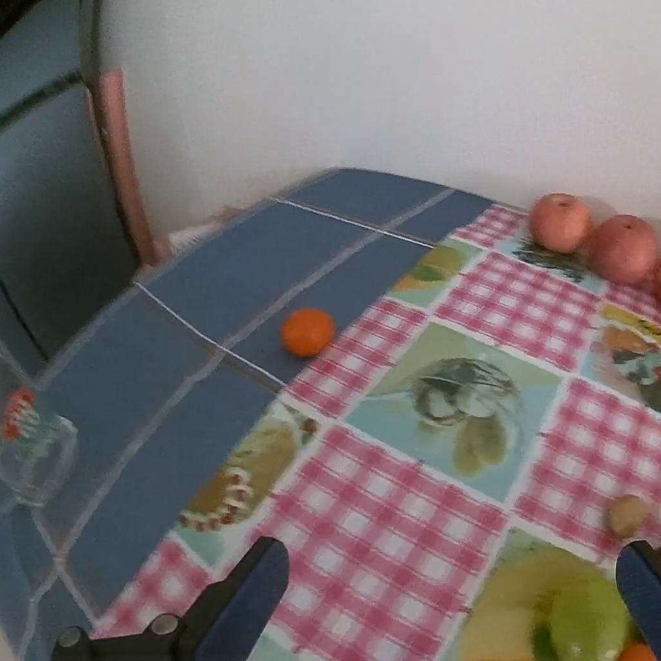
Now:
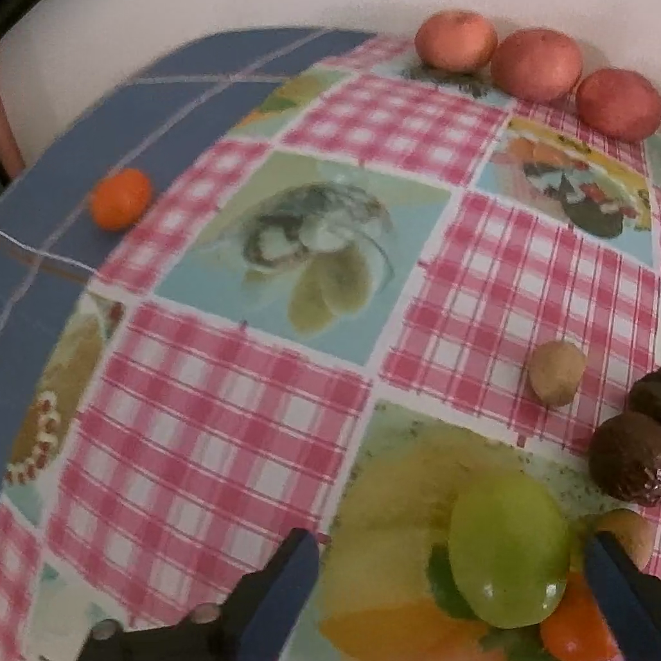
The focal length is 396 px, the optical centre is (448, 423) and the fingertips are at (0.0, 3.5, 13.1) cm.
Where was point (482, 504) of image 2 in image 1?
[575, 593]
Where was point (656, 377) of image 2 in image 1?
out of view
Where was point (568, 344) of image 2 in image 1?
[635, 497]
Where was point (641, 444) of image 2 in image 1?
out of view
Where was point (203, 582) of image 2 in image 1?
[371, 629]
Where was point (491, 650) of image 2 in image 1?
out of view
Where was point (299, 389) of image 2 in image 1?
[459, 513]
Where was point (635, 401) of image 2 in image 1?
out of view
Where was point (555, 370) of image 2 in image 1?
[626, 515]
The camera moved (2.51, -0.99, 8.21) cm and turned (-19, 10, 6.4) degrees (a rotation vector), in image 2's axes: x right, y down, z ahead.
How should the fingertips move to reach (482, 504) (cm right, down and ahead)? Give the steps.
In image 1: (575, 593)
Lens distortion: too large to triangulate
Estimated depth ≈ 11.5 cm
Right of the camera = (x − centre x) × depth / focal length = (482 − 448) × 11.5 / 396 = 1.0 cm
Down from the camera = (y − centre y) × depth / focal length = (504 − 423) × 11.5 / 396 = 2.4 cm
Offset = (right, down, depth) − fingertips = (1.0, 2.4, 11.5) − (0.0, 3.5, 13.1) = (1.0, -1.1, -1.6) cm
If I closed now, would that point be between the fingertips? maybe
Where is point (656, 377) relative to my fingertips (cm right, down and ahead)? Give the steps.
In image 1: out of view, so can't triangulate
Estimated depth ≈ 15.1 cm
Right of the camera ≈ 8.8 cm
Down from the camera ≈ -2.0 cm
Offset = (right, down, depth) − fingertips = (8.8, -2.0, 15.1) − (0.0, 3.5, 13.1) = (8.8, -5.5, 2.0) cm
If I closed now, would that point be between the fingertips? no
